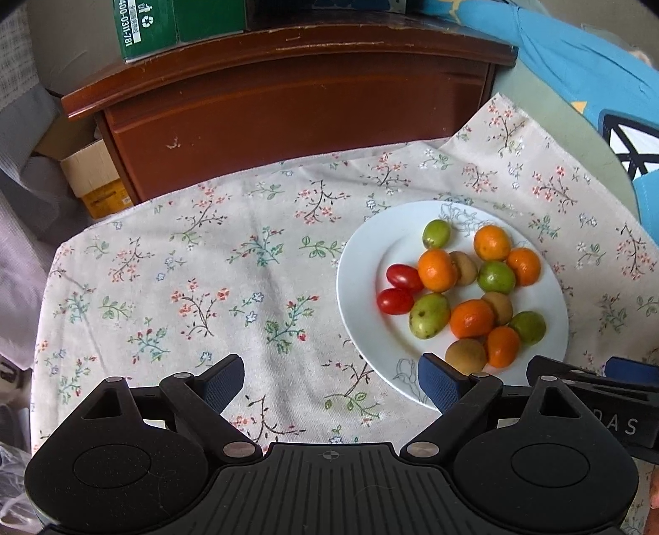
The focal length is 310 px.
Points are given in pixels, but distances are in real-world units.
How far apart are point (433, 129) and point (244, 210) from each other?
252mm

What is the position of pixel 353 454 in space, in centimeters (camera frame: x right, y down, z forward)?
(0.5, 3.9, 5.7)

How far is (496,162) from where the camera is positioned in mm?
342

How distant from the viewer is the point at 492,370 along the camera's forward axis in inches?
7.68

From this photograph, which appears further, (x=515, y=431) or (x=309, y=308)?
(x=309, y=308)

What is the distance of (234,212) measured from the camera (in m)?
0.30

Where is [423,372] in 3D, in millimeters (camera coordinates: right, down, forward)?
(42, 46, 128)

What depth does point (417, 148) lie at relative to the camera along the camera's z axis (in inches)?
13.96

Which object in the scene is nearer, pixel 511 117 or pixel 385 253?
pixel 385 253

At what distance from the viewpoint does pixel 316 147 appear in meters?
0.34

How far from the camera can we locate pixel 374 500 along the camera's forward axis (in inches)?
1.72

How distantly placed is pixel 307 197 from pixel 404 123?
154 millimetres

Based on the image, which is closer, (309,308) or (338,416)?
(338,416)

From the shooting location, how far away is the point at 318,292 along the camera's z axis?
24.8 cm

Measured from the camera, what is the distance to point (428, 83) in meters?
0.30

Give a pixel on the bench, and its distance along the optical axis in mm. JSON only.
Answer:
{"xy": [205, 262], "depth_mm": 267}

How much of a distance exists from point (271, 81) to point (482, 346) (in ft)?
0.94

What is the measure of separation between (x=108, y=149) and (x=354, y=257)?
0.28 meters
